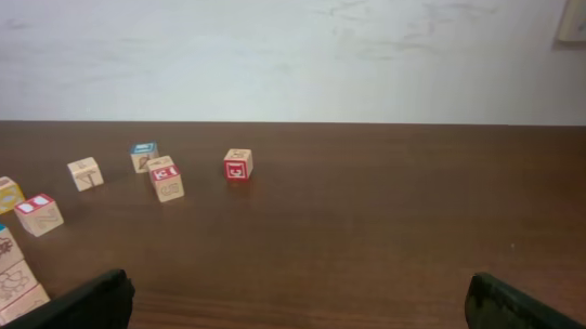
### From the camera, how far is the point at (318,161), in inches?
20.1 inches.

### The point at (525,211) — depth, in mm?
397 millimetres.

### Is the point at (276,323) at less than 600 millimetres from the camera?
Yes.

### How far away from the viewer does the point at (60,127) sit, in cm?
64.8 centimetres.

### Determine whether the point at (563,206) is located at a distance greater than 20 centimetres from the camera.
Yes.

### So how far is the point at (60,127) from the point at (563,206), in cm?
79.4 centimetres.

